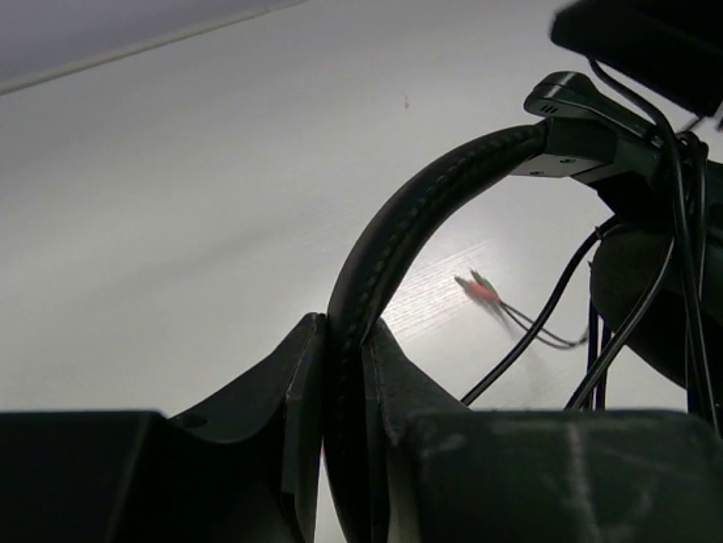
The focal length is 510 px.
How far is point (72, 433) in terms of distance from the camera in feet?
0.107

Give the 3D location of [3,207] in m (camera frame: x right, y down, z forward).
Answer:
(-0.342, -0.061, 0.486)

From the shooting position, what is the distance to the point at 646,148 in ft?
0.499

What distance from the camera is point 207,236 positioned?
1.591 ft

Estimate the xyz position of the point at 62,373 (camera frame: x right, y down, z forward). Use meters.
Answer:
(-0.250, 0.085, 0.427)

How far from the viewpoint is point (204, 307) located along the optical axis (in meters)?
0.457

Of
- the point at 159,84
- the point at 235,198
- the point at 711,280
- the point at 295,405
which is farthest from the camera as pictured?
the point at 159,84

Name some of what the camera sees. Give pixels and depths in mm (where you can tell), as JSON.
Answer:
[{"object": "ear cup", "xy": [681, 321]}, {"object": "small plug", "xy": [476, 289], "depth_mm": 479}]

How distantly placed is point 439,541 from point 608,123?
0.156m

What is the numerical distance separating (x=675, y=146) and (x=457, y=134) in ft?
1.366

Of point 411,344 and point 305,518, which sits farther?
point 411,344

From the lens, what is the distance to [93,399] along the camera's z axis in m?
0.420

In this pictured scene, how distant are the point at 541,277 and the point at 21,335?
0.469m

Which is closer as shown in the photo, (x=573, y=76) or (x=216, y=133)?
(x=573, y=76)

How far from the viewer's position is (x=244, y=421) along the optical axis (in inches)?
2.89

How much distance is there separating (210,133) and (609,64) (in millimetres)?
414

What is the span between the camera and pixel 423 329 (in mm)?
460

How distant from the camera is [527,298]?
47.8 cm
